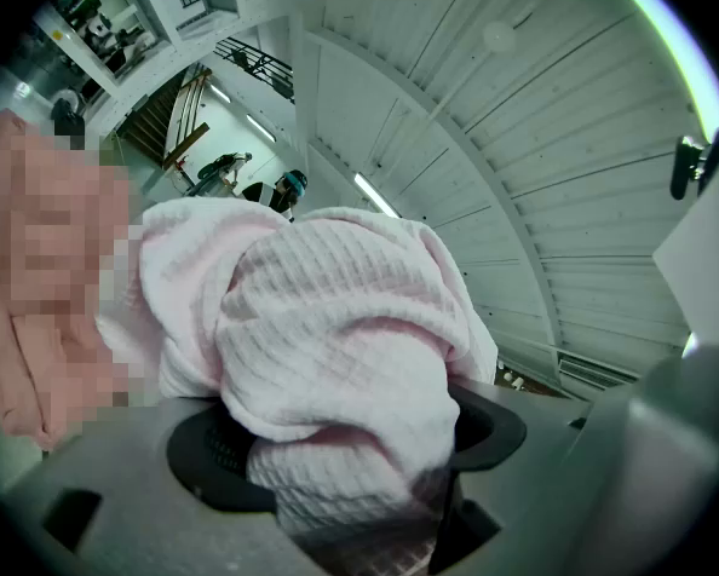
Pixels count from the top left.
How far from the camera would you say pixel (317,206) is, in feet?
12.5

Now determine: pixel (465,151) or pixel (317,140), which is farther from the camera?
pixel (317,140)

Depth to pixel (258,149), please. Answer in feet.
10.7

